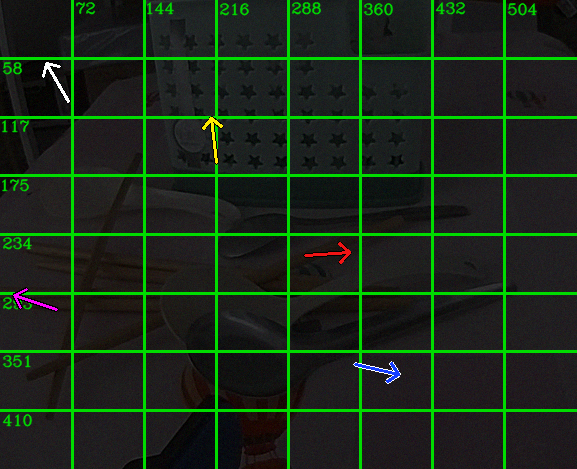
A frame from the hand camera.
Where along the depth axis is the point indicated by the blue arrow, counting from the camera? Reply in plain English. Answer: Depth: 10 inches.
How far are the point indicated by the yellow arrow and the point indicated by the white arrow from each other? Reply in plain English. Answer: ~72 inches
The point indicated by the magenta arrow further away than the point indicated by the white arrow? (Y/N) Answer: N.
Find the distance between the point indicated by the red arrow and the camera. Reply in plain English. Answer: 13 inches, roughly.
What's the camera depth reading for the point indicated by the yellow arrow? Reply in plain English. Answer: Maybe 14 inches.
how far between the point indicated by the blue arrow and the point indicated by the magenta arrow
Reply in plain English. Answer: My estimate is 9 inches.
